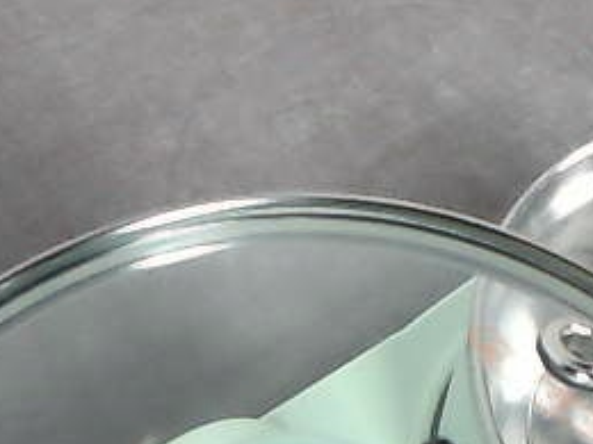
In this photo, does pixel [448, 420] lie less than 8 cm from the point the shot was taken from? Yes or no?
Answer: No.
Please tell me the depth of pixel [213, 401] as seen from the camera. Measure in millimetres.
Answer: 173 mm.
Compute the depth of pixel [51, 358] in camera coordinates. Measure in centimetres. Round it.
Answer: 16 cm.
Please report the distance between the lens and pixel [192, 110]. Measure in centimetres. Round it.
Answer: 46 cm.
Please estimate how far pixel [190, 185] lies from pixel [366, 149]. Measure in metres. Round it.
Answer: 0.08 m.
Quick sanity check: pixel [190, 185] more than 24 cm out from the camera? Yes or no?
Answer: Yes.
